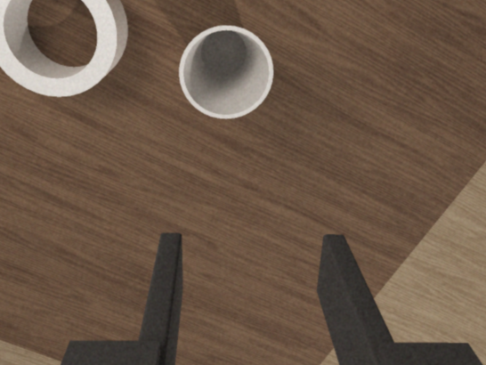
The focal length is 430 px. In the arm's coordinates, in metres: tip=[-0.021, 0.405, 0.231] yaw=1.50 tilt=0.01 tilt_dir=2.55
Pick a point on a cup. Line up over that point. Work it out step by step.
Cup: at (226, 72)
Going straight down, the gripper lands at: (224, 55)
Gap right in the image ~ 0.001 m
Gap up in the image ~ -0.016 m
Image right, in the arm's axes = (cos(yaw), sin(yaw)) = (cos(1.50), sin(1.50)) = (0.071, 0.997)
Image up, in the arm's axes = (-sin(yaw), cos(yaw)) = (-0.997, 0.071)
Move = gap right * image right + gap up * image up = 0.001 * (0.071, 0.997) + (-0.016) * (-0.997, 0.071) = (0.016, 0.000) m
Target = tip + move = (-0.021, 0.405) + (0.016, 0.000) = (-0.005, 0.405) m
Distance to move = sqrt(0.016**2 + 0.000**2) = 0.016 m
Lined up before the move (within 0.02 m)? 0.016 < 0.02, so yes
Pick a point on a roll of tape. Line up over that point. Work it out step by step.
Roll of tape: at (18, 38)
Going straight down, the gripper lands at: (224, 55)
Gap right in the image ~ -0.181 m
Gap up in the image ~ 0.016 m
Image right, in the arm's axes = (cos(yaw), sin(yaw)) = (cos(1.50), sin(1.50)) = (0.071, 0.997)
Image up, in the arm's axes = (-sin(yaw), cos(yaw)) = (-0.997, 0.071)
Move = gap right * image right + gap up * image up = -0.181 * (0.071, 0.997) + 0.016 * (-0.997, 0.071) = (-0.029, -0.179) m
Target = tip + move = (-0.021, 0.405) + (-0.029, -0.179) = (-0.050, 0.226) m
Distance to move = sqrt((-0.029)**2 + (-0.179)**2) = 0.181 m
Lined up before the move (within 0.02 m)? 0.181 >= 0.02, so no
